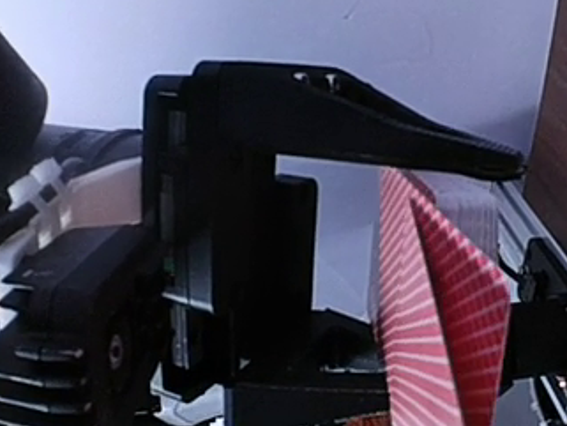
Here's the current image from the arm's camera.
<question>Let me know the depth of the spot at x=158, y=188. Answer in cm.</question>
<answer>16.9 cm</answer>
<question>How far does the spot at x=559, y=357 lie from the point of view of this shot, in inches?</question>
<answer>16.5 in</answer>
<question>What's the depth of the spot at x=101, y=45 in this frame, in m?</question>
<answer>0.537 m</answer>
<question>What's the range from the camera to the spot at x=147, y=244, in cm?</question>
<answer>13.7 cm</answer>
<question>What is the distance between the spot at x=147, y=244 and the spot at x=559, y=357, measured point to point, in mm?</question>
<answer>386 mm</answer>
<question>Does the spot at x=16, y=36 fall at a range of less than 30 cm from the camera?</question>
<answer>nope</answer>
